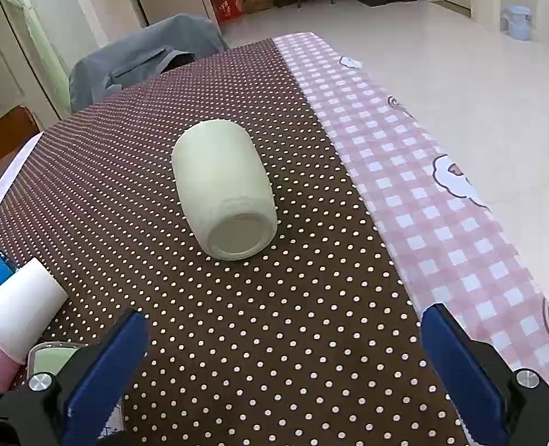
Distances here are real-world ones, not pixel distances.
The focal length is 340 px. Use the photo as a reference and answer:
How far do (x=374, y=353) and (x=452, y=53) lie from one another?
2486 mm

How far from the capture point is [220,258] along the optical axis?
25.6 cm

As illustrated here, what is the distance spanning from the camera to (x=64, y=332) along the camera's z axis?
0.263m

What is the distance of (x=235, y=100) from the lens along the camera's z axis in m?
0.475

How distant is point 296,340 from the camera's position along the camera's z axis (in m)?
0.215

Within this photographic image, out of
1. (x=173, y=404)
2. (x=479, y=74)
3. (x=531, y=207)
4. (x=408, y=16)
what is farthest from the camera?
(x=408, y=16)

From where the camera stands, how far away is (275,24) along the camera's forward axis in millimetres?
3259

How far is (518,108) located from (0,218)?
211.2cm

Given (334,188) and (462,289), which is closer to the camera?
(462,289)

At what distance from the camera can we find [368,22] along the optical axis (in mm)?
2709

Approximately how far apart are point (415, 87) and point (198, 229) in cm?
189.8

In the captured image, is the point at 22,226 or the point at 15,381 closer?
the point at 15,381

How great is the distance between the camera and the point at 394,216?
262mm

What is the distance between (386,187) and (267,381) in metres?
0.187

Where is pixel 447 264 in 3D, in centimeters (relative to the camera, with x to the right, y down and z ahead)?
(12.3, 3.0, 22.1)

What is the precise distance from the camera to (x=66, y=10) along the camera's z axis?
163.7 centimetres

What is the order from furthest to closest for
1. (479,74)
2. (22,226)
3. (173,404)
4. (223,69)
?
(479,74) > (223,69) > (22,226) > (173,404)

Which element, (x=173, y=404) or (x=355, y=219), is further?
(x=355, y=219)

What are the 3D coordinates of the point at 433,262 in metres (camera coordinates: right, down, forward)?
(0.114, 0.029, 0.225)

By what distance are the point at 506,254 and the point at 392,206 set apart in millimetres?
102

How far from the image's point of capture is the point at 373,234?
25.2 cm

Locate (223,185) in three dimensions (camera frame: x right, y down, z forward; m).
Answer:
(-0.036, -0.027, 0.241)

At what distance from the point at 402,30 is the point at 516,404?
10.057 feet
